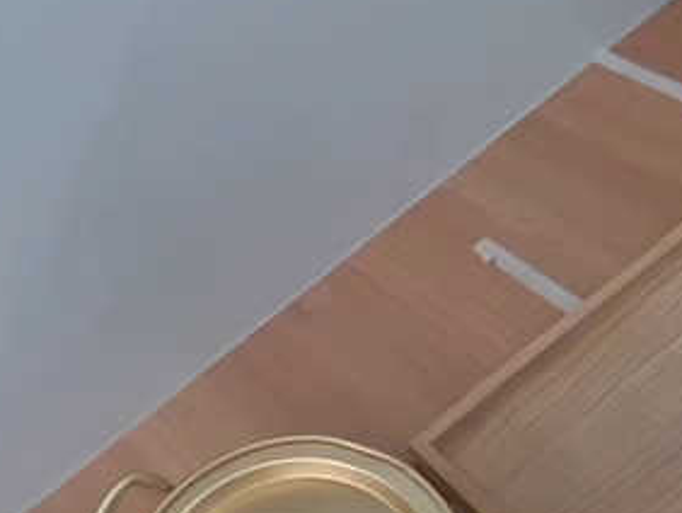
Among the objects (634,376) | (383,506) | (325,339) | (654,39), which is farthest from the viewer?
(654,39)

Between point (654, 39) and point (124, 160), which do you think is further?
point (654, 39)

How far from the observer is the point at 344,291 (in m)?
0.611

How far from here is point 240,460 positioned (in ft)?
1.503

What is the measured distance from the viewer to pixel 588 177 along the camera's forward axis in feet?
2.032

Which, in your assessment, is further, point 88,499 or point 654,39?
point 654,39

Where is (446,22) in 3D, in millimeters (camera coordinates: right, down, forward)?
(58, -134, 577)

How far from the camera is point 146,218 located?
0.507 metres

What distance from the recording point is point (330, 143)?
0.568m

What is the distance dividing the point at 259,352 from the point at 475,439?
6.08 inches

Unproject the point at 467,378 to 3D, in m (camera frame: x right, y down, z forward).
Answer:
(0.070, 0.070, 0.547)

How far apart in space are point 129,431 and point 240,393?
0.076 metres

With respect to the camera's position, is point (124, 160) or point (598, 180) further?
point (598, 180)

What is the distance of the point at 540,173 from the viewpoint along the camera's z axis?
63.3 cm

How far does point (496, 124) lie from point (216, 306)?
228 mm

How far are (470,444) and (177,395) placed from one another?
19.1 centimetres

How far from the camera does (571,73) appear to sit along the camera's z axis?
2.235 ft

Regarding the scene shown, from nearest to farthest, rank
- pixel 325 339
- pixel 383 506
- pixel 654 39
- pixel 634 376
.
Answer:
pixel 383 506 → pixel 634 376 → pixel 325 339 → pixel 654 39

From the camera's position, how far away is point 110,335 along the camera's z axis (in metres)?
0.534

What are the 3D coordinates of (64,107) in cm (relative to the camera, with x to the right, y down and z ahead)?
(-13.1, -7.1, 44.0)

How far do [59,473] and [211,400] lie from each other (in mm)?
107

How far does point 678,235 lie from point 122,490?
34.7 centimetres

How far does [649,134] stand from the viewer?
631 mm
